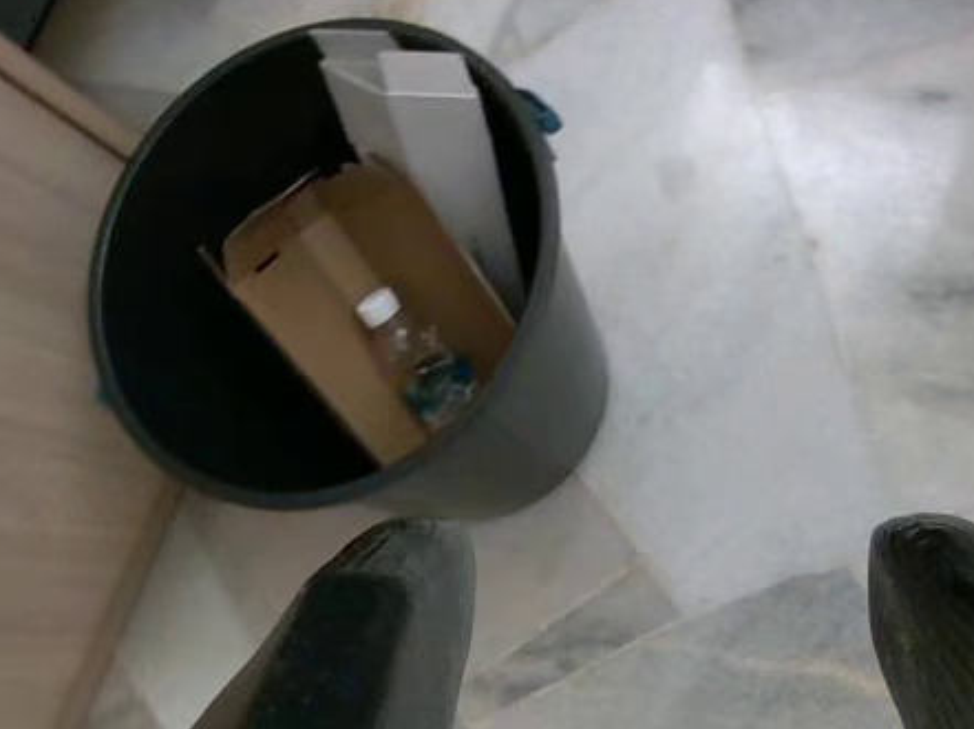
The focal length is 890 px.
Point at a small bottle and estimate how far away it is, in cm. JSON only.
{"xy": [436, 383], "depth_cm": 70.0}
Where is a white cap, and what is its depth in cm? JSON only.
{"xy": [376, 305], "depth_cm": 67.0}
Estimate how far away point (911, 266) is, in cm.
71.8
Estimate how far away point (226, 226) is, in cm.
60.9
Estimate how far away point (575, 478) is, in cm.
74.3
